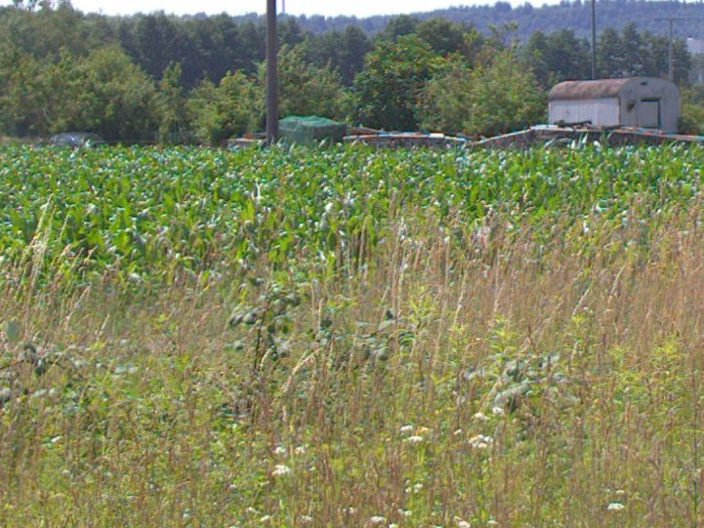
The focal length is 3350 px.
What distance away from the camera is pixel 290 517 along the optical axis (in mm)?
9400

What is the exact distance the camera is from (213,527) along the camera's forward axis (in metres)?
9.24

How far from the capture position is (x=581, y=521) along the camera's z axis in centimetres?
898

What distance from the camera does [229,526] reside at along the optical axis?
366 inches

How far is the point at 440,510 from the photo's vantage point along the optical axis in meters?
8.71

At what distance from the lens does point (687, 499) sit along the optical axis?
7.77 meters

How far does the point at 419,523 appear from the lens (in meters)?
8.69

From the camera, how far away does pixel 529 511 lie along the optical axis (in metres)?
9.06

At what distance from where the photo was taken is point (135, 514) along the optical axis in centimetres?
955
